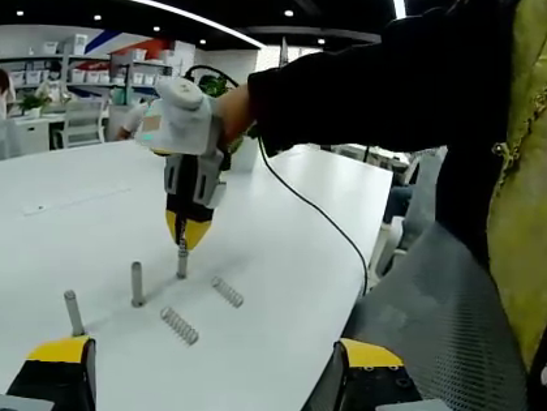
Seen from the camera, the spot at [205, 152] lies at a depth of 27.6 centimeters.
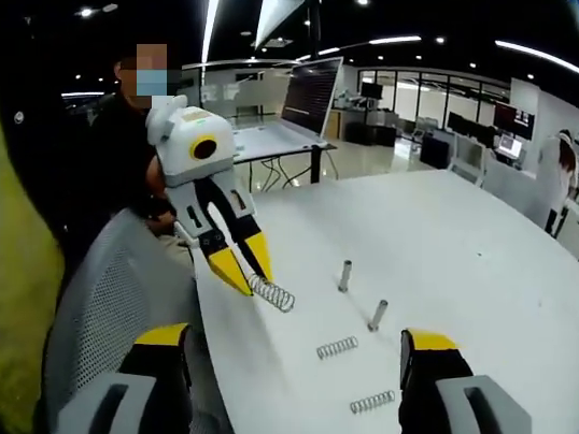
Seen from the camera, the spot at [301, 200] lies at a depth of 62.4 centimeters.
